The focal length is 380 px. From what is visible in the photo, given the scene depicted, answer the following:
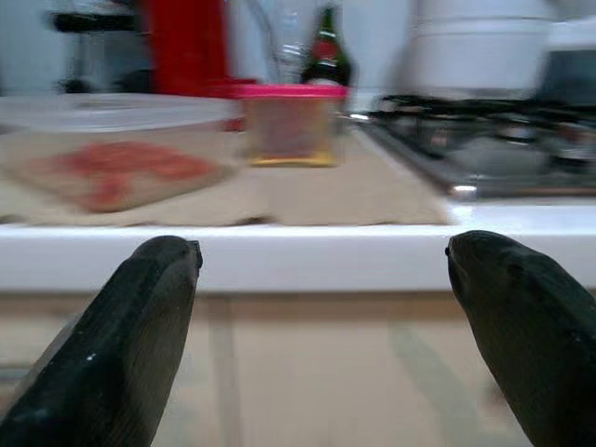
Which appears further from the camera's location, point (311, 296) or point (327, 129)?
point (327, 129)

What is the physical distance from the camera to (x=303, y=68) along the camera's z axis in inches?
24.35

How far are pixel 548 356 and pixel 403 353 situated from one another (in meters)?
0.194

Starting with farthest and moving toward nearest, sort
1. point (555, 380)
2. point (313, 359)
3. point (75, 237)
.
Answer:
point (313, 359) → point (75, 237) → point (555, 380)

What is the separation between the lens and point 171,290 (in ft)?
0.262

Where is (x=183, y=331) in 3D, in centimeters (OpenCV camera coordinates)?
(-2.7, 2.7, 9.1)

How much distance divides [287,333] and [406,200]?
0.117 m

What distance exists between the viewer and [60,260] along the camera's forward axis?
20.1cm

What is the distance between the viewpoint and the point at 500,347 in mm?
80

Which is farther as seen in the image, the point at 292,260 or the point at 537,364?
the point at 292,260

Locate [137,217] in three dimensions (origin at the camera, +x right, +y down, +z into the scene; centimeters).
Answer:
(-8.9, 0.0, 21.1)

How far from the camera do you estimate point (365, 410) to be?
26.8cm

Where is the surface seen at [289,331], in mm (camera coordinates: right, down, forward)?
(-5, 73, 240)

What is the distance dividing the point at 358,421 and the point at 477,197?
0.591 feet

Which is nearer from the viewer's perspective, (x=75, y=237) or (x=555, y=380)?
(x=555, y=380)

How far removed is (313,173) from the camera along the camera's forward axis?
30.7cm

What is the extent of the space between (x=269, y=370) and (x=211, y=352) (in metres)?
0.041

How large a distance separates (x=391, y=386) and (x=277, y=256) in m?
0.133

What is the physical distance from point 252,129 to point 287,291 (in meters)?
0.136

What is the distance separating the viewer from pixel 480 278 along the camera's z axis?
87 millimetres

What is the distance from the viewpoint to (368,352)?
247 millimetres

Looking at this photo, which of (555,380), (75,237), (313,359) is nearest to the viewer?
(555,380)

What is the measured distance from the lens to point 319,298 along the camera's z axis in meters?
0.228
